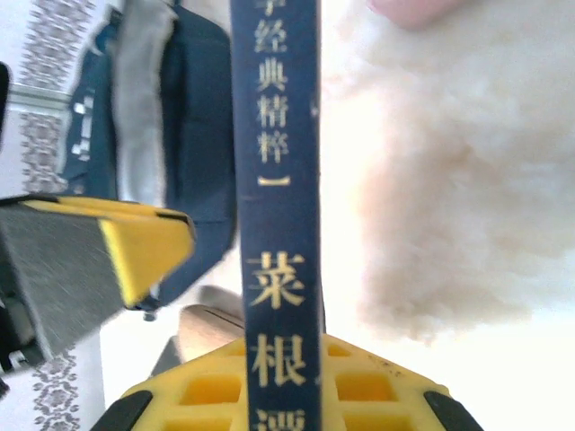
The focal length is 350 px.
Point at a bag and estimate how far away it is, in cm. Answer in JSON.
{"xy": [145, 144], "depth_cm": 28.5}
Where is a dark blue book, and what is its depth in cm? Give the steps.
Pixel: (276, 31)
Endpoints: (239, 215), (318, 215)
Apparent size = 318 - 239 = 79 px
Physical size ≈ 1.2 cm
Depth = focal length × physical size / apparent size = 350 × 1.2 / 79 = 5.3 cm
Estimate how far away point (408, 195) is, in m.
0.198
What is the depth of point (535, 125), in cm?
15.3
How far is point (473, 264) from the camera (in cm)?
17.4
